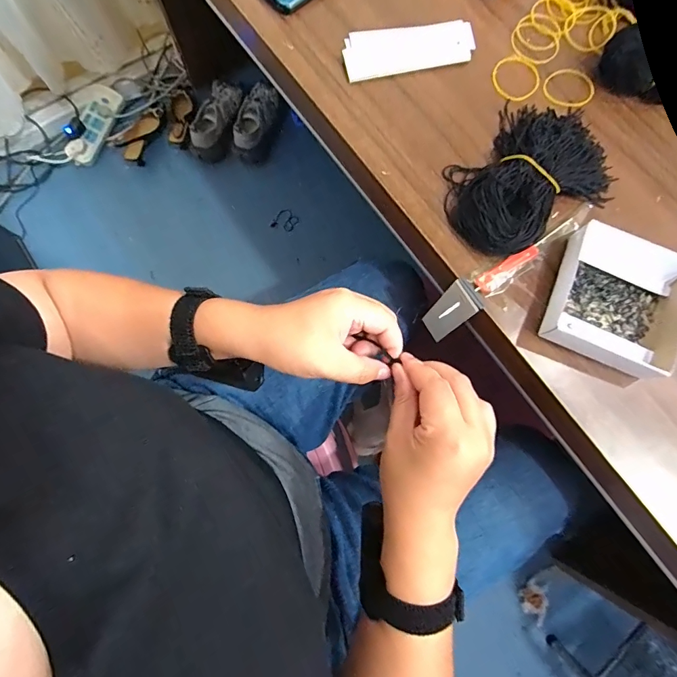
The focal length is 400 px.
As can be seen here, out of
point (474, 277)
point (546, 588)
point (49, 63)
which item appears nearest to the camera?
point (474, 277)

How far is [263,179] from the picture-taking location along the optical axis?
1.194 meters

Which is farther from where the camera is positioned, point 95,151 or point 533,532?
point 95,151

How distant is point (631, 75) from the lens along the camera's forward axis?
1.254 feet

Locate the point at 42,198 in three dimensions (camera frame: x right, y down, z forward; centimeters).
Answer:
(-86.1, -40.8, 115.1)

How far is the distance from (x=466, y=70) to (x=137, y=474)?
1.492 feet

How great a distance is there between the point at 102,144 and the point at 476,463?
4.463ft

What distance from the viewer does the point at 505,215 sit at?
1.095 feet

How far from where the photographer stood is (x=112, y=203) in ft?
3.943

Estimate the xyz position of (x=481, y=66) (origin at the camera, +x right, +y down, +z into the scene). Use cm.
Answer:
(14.4, -27.4, 39.9)

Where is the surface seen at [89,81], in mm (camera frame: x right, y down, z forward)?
(-726, -748, 1153)

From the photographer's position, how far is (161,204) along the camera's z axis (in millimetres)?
1218

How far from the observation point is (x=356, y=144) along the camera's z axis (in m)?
0.374

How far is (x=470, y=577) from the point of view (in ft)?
1.357

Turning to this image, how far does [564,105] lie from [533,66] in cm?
5.4

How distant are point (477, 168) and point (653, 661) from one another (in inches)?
48.70

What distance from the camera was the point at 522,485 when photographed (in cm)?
41.5

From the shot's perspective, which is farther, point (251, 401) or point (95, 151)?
point (95, 151)

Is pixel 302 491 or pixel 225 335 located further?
pixel 302 491

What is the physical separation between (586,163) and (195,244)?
1.128m

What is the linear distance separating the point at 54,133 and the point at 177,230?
1.432ft

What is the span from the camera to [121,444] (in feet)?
0.708

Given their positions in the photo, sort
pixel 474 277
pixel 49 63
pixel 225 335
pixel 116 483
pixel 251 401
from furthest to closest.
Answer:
pixel 49 63, pixel 251 401, pixel 474 277, pixel 225 335, pixel 116 483
